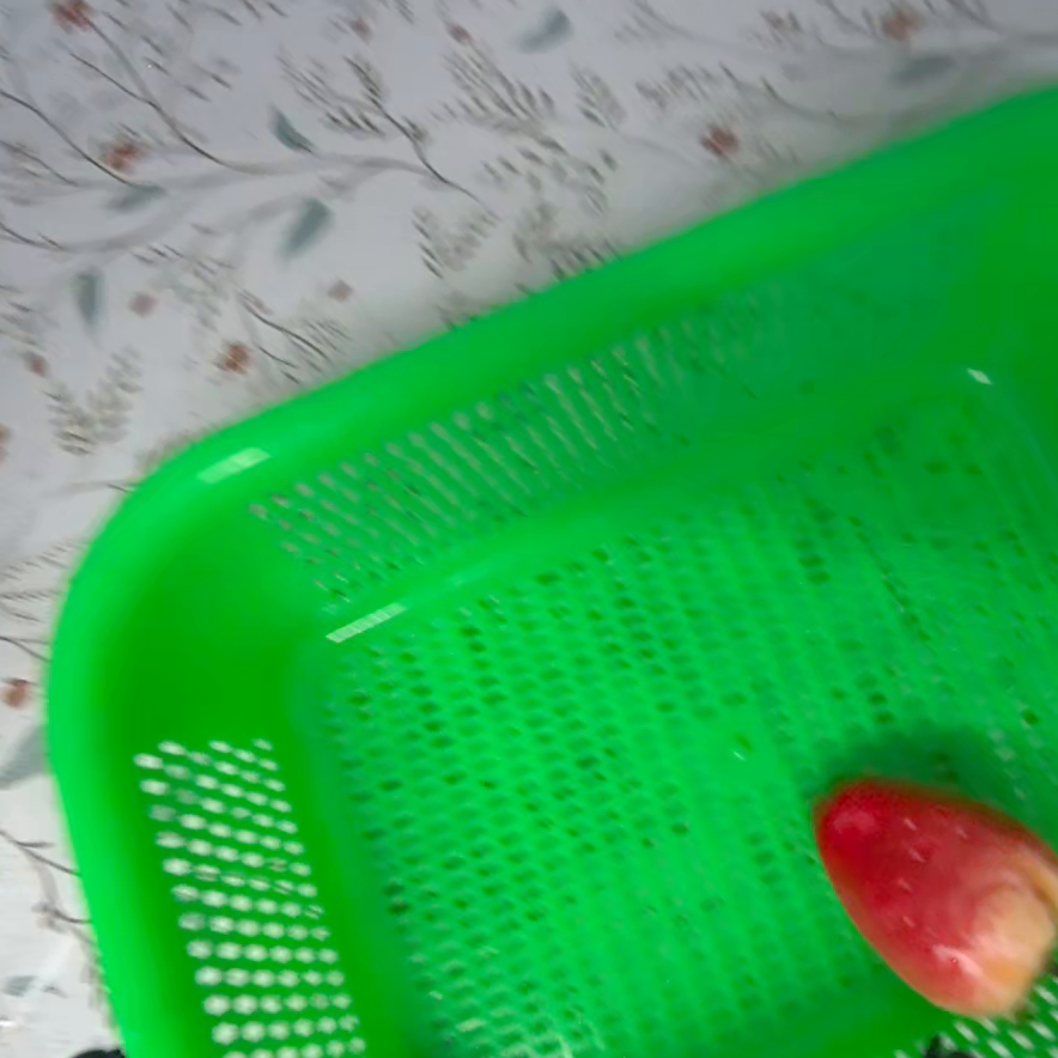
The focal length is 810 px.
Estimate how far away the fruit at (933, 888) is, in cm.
24.3
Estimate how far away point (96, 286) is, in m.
0.345
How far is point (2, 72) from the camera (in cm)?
36.5
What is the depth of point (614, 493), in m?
0.305
